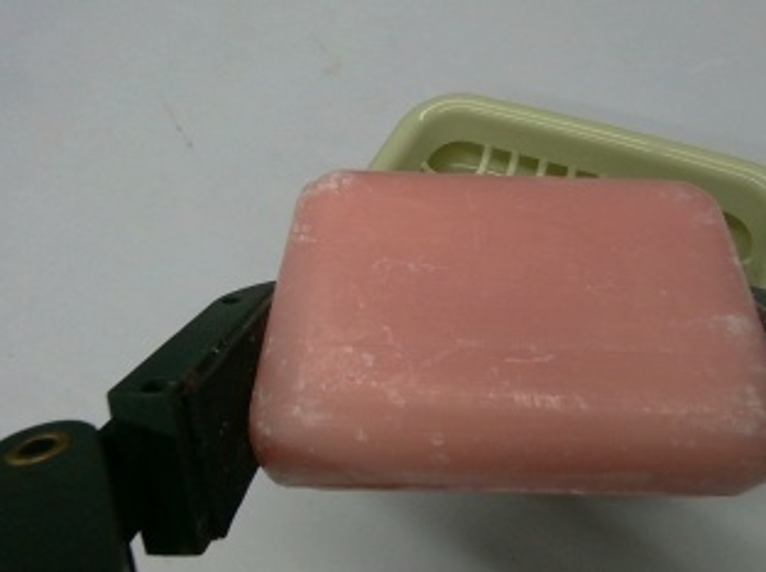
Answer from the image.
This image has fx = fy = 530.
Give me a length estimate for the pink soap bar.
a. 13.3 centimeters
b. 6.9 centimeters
b

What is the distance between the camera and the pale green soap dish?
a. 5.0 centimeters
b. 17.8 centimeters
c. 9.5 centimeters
b

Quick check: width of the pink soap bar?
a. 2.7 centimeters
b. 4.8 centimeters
b

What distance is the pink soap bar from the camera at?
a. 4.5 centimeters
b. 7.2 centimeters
b

